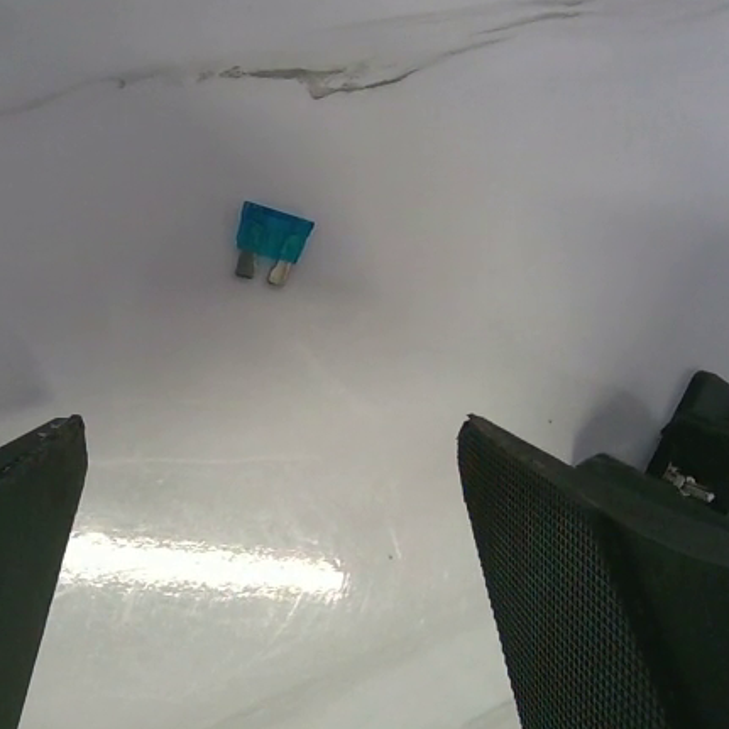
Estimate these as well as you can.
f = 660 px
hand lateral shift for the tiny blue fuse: right by 0.7 cm
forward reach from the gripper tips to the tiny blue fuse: 4.9 cm
